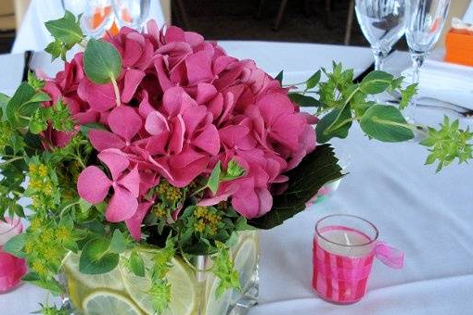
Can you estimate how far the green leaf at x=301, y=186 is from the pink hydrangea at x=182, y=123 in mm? 112mm
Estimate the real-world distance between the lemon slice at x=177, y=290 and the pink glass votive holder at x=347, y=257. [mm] 157mm
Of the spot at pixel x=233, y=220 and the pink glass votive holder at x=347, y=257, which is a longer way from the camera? the pink glass votive holder at x=347, y=257
